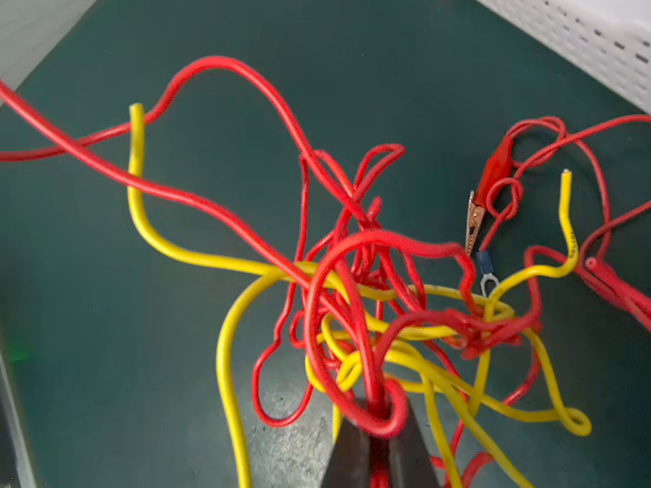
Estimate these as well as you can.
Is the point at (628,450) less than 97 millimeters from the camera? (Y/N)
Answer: N
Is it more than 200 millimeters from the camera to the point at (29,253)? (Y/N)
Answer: Y
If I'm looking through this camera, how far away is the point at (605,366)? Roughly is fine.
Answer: about 179 millimeters
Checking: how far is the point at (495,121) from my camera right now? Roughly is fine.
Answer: about 232 millimeters
